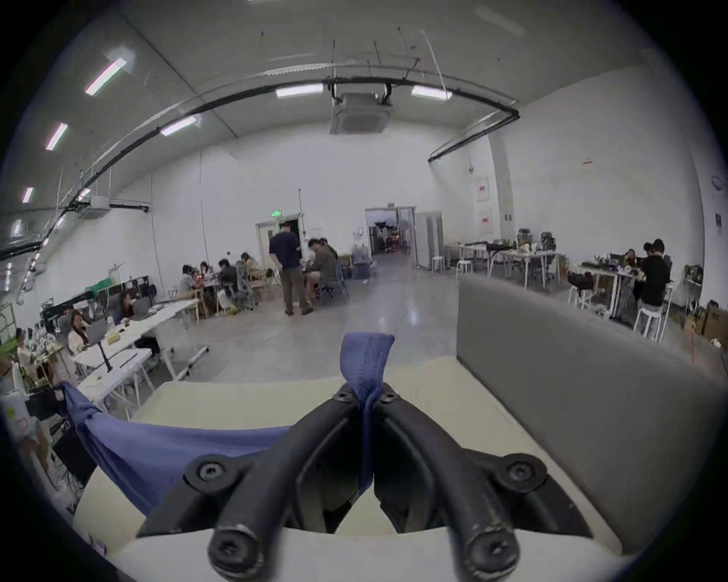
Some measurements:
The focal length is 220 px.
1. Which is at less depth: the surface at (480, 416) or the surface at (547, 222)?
surface at (480, 416)
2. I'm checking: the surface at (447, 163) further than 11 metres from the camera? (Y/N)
N
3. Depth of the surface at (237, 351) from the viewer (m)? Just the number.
2.51
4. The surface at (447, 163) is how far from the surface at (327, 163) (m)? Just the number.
4.25
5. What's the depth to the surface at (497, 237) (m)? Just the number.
6.16
